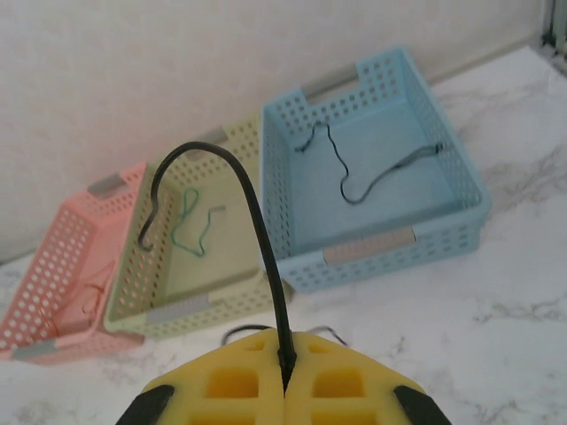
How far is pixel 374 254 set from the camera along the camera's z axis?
0.30 metres

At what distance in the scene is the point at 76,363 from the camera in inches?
19.57

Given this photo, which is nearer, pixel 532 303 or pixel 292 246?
pixel 532 303

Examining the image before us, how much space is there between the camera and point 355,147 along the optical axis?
1.621 ft

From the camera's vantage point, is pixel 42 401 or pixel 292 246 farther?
pixel 42 401

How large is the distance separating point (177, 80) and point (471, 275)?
456 millimetres

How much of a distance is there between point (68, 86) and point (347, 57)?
406 millimetres

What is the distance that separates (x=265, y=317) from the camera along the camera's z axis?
0.40 meters

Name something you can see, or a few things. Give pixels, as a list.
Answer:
- thin black flexible wire [260, 217]

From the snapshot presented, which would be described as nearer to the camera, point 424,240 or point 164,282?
point 424,240

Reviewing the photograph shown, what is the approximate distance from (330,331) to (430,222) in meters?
0.15

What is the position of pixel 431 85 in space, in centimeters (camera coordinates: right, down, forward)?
(22.0, -19.3, 51.6)

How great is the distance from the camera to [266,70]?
1.670ft

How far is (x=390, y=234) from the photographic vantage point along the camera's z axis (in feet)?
0.97

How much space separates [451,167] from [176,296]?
37.9 centimetres

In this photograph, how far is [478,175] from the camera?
0.29 metres

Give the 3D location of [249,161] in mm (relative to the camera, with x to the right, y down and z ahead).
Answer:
(-56, -88, 571)

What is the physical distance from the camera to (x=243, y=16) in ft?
1.48
